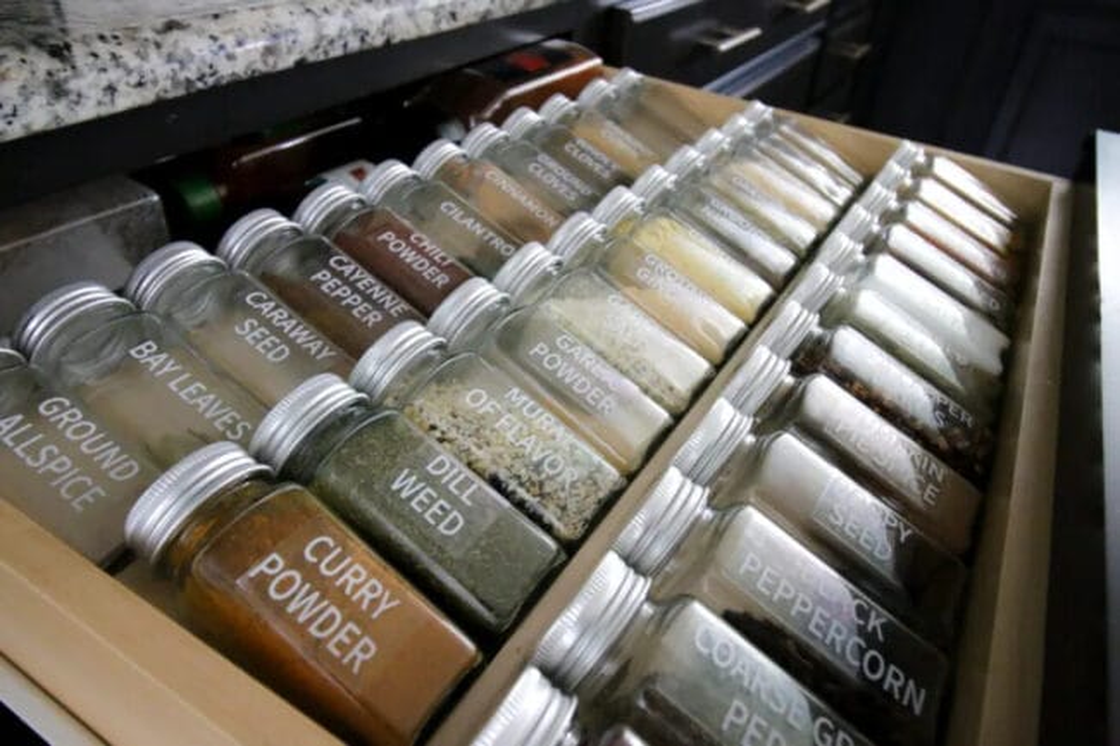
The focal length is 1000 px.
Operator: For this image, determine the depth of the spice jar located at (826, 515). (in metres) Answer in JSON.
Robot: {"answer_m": 0.328}
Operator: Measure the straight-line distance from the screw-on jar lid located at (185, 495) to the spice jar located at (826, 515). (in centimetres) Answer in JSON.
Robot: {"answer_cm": 19.8}
